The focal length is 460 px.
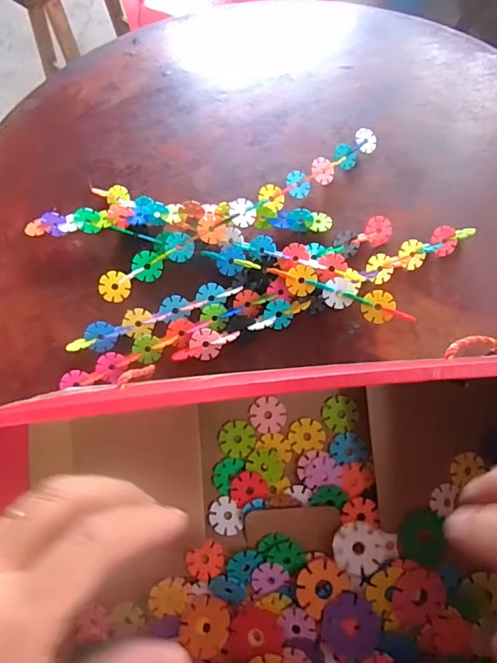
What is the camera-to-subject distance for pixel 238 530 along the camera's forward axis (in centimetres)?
38.7

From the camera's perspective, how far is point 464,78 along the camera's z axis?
2.065 feet

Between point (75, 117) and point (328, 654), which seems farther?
point (75, 117)

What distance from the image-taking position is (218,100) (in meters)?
0.650

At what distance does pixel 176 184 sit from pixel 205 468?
0.364m

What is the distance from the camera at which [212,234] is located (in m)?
0.505

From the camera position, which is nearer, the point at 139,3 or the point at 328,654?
the point at 328,654

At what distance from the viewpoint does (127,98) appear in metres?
0.660

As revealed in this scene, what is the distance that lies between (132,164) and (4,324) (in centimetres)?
26.2

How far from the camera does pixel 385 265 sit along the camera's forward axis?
0.495 m

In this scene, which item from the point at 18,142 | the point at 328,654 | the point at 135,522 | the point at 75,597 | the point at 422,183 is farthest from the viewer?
the point at 18,142

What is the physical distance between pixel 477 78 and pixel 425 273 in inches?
13.14

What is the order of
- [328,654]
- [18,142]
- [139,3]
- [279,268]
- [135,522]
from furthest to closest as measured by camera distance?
[139,3] > [18,142] > [279,268] > [328,654] > [135,522]

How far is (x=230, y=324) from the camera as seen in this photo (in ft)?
1.561

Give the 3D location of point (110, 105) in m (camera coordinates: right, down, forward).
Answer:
(-0.198, -0.324, 0.657)

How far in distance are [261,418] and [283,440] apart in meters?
0.027

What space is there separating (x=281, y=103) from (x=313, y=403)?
44.0 centimetres

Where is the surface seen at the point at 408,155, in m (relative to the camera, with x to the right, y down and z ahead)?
(0.204, -0.224, 0.582)

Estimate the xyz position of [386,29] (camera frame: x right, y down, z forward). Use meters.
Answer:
(0.207, -0.453, 0.688)

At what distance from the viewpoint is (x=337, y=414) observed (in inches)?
15.82

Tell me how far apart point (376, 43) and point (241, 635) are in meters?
0.760

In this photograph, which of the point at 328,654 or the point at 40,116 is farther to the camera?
the point at 40,116

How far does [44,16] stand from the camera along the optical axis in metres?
1.157
